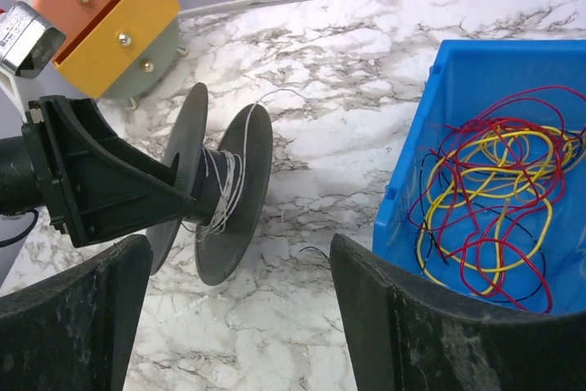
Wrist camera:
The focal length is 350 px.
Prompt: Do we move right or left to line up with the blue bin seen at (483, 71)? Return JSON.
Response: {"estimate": "right"}

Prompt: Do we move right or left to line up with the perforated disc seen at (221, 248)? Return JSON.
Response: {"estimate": "left"}

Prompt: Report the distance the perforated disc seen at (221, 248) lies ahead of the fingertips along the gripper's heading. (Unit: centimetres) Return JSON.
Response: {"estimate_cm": 10.0}

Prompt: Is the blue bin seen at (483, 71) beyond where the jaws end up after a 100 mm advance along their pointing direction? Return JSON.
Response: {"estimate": true}

